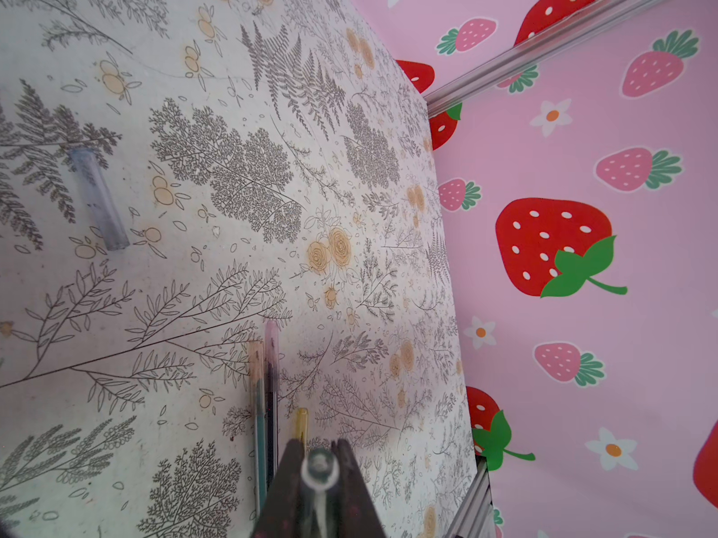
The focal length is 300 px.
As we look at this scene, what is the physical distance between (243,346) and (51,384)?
9.7cm

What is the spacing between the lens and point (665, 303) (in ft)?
1.676

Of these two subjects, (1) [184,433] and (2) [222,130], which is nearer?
(1) [184,433]

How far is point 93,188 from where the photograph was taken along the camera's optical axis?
0.126 m

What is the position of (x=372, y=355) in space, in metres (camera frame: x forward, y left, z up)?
(0.326, -0.011, -0.088)

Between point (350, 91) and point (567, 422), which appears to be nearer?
point (350, 91)

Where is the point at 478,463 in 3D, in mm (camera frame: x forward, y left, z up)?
(603, -225, -352)

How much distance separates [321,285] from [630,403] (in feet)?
1.804

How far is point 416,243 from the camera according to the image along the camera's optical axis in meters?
0.484

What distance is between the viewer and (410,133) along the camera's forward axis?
21.33 inches

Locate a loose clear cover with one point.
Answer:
[98,197]

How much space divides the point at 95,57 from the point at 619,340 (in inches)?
27.62

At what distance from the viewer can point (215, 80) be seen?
206 mm

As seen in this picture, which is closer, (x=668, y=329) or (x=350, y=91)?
(x=350, y=91)

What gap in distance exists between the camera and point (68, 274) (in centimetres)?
11.9

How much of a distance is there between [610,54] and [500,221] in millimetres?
285

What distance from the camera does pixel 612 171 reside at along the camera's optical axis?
21.67 inches

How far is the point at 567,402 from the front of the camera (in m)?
0.563
